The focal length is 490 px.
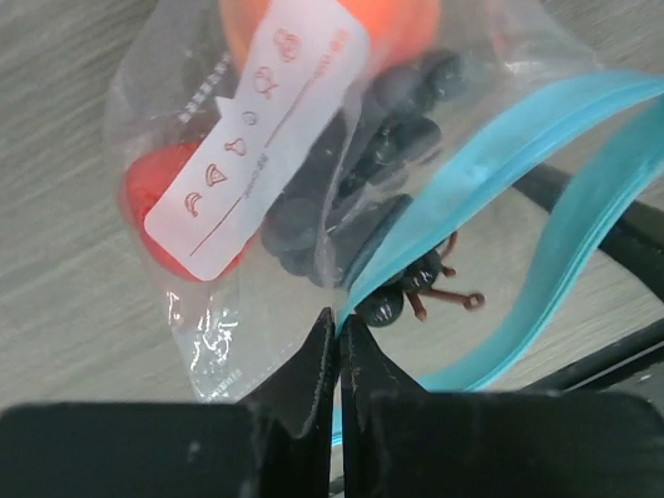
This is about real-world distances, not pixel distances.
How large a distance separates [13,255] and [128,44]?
11.6 cm

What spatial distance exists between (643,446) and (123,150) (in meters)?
0.235

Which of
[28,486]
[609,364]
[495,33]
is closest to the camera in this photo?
[28,486]

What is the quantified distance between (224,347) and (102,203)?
9.9 cm

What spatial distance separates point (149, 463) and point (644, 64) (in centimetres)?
30.8

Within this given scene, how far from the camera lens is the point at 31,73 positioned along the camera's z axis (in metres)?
0.211

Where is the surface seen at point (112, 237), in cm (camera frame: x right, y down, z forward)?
(-10.8, -0.6, 24.6)

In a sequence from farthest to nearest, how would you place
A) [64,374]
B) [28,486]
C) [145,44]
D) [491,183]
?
1. [64,374]
2. [145,44]
3. [491,183]
4. [28,486]

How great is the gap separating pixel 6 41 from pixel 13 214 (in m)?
0.075

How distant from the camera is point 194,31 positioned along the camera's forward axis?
0.210 m

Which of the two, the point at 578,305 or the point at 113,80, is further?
the point at 578,305

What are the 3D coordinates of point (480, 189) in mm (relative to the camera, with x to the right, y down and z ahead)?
(38, -15, 125)

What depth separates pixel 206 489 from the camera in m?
0.030

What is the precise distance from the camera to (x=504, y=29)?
9.25 inches

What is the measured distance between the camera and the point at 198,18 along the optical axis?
0.209 metres

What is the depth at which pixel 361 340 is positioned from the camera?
11.6 cm

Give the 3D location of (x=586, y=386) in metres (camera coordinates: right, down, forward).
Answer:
(0.193, 0.104, 0.360)

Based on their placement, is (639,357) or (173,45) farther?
(639,357)

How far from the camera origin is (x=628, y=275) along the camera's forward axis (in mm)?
316

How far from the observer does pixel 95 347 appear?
270 millimetres

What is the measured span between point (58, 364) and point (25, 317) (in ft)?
0.107

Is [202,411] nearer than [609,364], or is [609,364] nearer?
[202,411]

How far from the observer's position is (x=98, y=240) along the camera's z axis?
0.805ft
